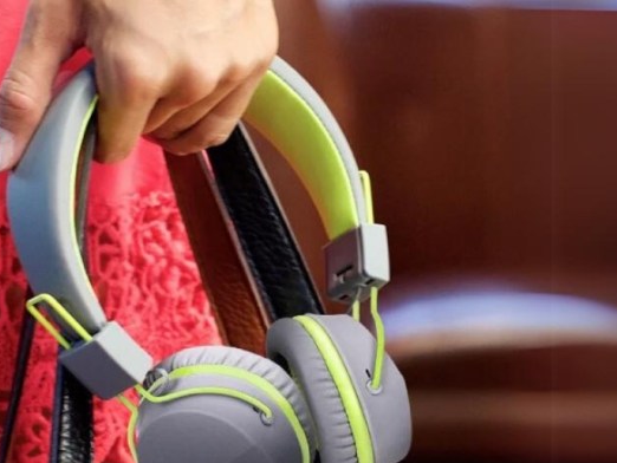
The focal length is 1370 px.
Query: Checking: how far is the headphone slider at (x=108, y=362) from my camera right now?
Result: 51.1 centimetres.
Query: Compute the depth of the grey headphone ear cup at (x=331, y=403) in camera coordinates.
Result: 51.4 centimetres.
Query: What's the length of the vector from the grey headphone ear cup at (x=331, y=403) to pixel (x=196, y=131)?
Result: 13.4 centimetres.
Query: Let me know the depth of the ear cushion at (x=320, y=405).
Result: 51.4 centimetres.
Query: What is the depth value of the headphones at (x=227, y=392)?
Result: 50.8 centimetres.
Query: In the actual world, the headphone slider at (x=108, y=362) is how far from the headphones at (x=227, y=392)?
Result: 4.6 centimetres.
